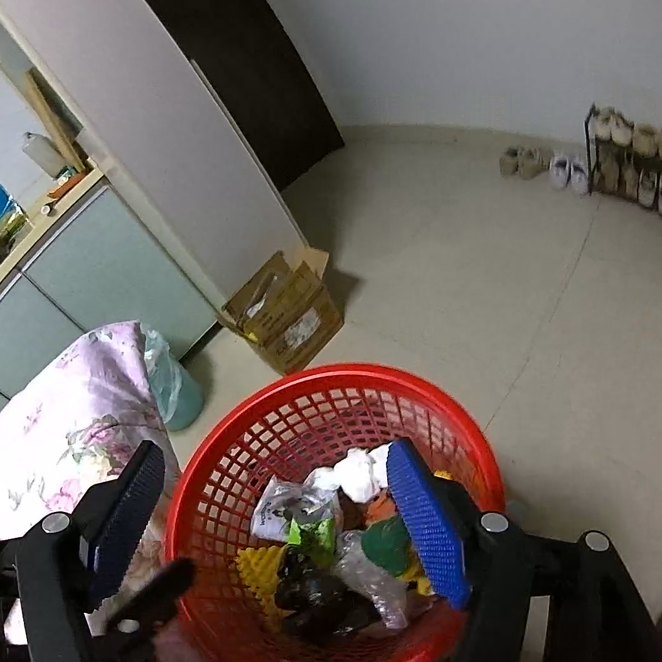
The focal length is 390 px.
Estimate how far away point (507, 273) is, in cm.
101.4
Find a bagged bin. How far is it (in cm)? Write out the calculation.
Pixel: (175, 390)
Edge pixels: (153, 329), (189, 426)
Apparent size = sqrt((189 - 153)**2 + (426 - 329)**2) = 103 px
Actual size ~ 33.5 cm
Distance from the camera = focal length * actual size / apparent size = 390 * 33.5 / 103 = 126.8 cm
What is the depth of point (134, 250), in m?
1.178
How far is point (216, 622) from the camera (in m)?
0.192
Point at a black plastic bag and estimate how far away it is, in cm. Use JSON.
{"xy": [320, 603], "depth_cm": 18.2}
